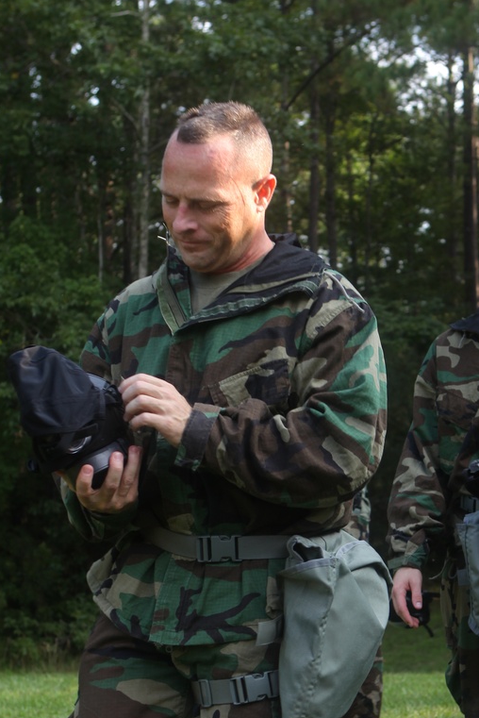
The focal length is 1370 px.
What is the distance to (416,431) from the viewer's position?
4961mm

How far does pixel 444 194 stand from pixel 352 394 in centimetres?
3554

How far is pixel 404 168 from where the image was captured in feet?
128

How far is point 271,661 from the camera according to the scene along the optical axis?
312 centimetres

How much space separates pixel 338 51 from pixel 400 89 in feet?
8.92

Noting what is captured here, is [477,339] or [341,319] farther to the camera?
[477,339]

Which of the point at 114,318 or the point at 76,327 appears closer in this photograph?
the point at 114,318

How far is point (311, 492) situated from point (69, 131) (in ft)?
73.9

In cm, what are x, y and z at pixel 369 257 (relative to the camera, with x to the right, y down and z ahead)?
(358, -279, 3809)

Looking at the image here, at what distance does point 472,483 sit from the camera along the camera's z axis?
14.3ft

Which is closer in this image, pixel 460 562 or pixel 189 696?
pixel 189 696

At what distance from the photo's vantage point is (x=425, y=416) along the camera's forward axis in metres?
4.99

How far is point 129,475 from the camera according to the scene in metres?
3.03

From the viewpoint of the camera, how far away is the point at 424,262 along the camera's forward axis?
38037 millimetres

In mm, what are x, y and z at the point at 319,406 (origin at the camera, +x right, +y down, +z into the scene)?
(182, 108, 3140)

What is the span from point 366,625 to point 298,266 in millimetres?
876

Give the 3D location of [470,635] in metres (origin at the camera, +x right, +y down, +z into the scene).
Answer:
(0.80, 0.96, 4.69)

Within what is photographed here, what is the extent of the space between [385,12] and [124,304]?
24.9 meters

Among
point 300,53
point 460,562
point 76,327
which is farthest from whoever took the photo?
point 300,53

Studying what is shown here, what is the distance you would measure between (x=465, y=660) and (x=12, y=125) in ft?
68.3

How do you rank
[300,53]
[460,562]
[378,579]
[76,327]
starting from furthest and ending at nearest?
[300,53] > [76,327] > [460,562] > [378,579]

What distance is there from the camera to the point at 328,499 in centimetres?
317

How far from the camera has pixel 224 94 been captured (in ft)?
82.2
